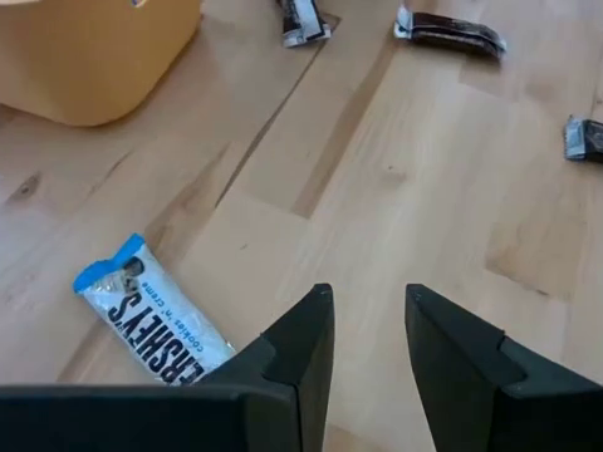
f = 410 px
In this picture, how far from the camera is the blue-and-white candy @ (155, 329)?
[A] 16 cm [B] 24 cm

A

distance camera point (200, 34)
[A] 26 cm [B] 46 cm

A

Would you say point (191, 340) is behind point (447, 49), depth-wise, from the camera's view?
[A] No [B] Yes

A

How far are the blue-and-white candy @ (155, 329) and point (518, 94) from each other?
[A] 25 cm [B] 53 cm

A

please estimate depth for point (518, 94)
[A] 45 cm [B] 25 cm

B

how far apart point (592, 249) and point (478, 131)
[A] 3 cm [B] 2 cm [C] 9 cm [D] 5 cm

C

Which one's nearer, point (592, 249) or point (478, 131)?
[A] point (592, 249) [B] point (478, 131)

A

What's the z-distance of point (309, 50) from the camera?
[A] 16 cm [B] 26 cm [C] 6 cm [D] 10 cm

B

